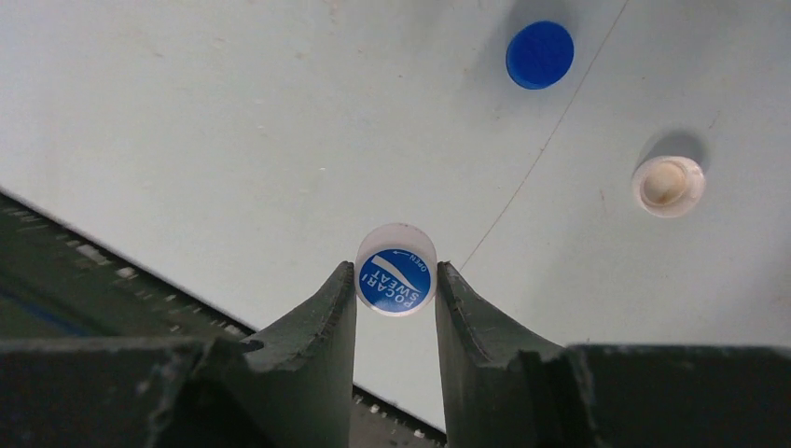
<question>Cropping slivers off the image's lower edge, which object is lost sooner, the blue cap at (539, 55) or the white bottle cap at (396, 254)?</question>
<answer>The white bottle cap.</answer>
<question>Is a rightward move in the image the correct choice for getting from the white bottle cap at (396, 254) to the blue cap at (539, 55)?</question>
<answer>Yes.</answer>
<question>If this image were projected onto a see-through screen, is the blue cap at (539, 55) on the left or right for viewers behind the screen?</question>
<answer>Left.</answer>
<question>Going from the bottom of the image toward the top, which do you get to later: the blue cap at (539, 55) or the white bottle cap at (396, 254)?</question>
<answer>The blue cap.</answer>
